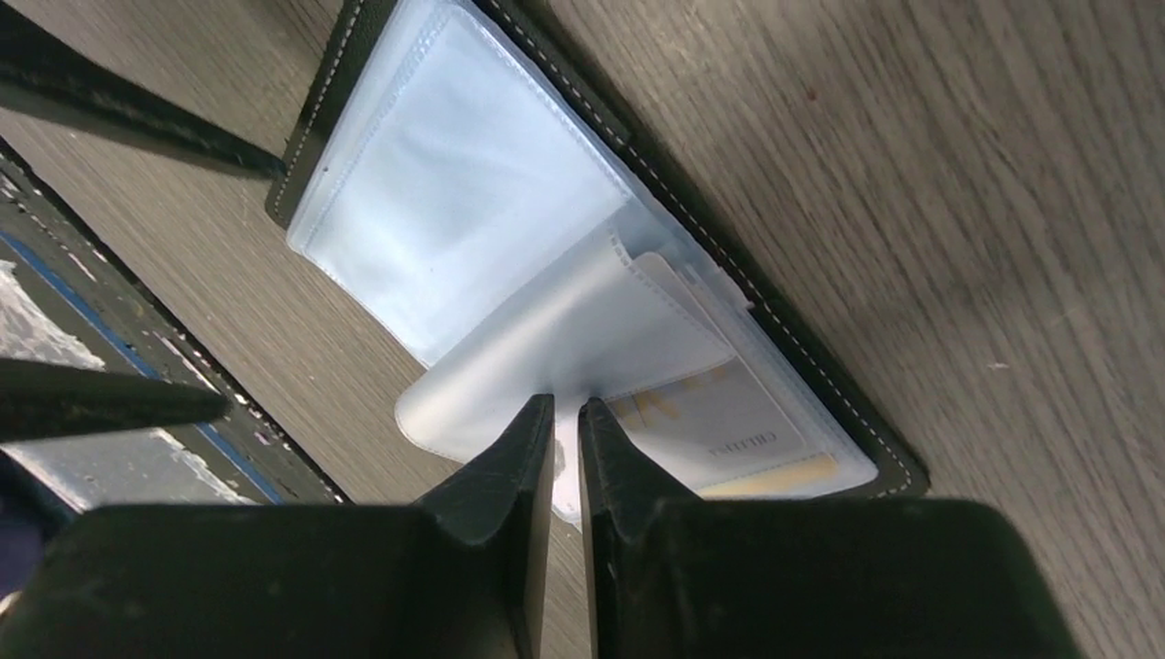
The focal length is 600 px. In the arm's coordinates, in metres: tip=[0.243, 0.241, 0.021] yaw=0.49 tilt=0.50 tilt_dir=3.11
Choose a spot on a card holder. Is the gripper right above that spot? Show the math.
Card holder: pixel (474, 198)
Going straight down, the gripper lands at: (586, 375)
Offset right in the image ~ -0.021 m
Offset up in the image ~ 0.051 m
Image right, in the arm's axes = (cos(yaw), sin(yaw)) = (cos(0.49), sin(0.49)) = (0.882, 0.471)
Image up, in the arm's axes = (-sin(yaw), cos(yaw)) = (-0.471, 0.882)
Move = offset right * image right + offset up * image up = -0.021 * (0.882, 0.471) + 0.051 * (-0.471, 0.882) = (-0.043, 0.035) m
New position = tip + move = (0.243, 0.241) + (-0.043, 0.035) = (0.200, 0.276) m
Length of the move = sqrt((-0.043)**2 + 0.035**2) = 0.055 m
Lined up (within 0.02 m)? 0.055 >= 0.02, so no
